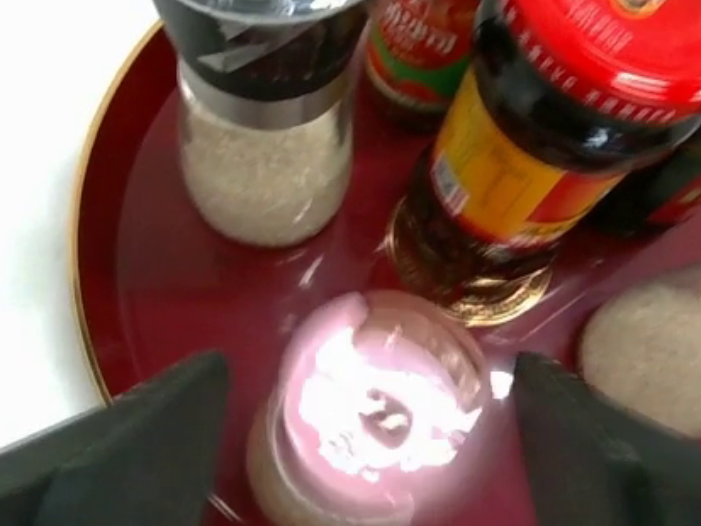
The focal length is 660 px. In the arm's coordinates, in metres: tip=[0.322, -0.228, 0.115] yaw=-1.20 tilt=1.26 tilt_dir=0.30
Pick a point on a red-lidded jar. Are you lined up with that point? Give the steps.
Red-lidded jar: pixel (622, 24)
Spot straight below the gripper: (321, 436)
Error right in the picture ≈ 0.051 m
Error up in the picture ≈ 0.070 m
Picture right, in the arm's axes = (cos(yaw), sin(yaw)) = (cos(-1.20), sin(-1.20)) = (0.362, -0.932)
Picture up, in the arm's axes = (-sin(yaw), cos(yaw)) = (0.932, 0.362)
Move = error right × picture right + error up × picture up = 0.051 × (0.362, -0.932) + 0.070 × (0.932, 0.362) = (0.084, -0.022) m
Goal = tip + move = (0.322, -0.228) + (0.084, -0.022) = (0.406, -0.250) m
Length of the move = √(0.084² + (-0.022)²) = 0.087 m
Lined up (within 0.02 m)? 0.087 ≥ 0.02, so no
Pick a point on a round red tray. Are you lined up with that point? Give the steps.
Round red tray: pixel (168, 290)
Spot straight below the gripper: (321, 436)
Error right in the picture ≈ -0.058 m
Error up in the picture ≈ 0.052 m
Picture right, in the arm's axes = (cos(yaw), sin(yaw)) = (cos(-1.20), sin(-1.20)) = (0.362, -0.932)
Picture up, in the arm's axes = (-sin(yaw), cos(yaw)) = (0.932, 0.362)
Move = error right × picture right + error up × picture up = -0.058 × (0.362, -0.932) + 0.052 × (0.932, 0.362) = (0.027, 0.073) m
Goal = tip + move = (0.322, -0.228) + (0.027, 0.073) = (0.349, -0.155) m
Length of the move = √(0.027² + 0.073²) = 0.078 m
Lined up (within 0.02 m)? 0.078 ≥ 0.02, so no
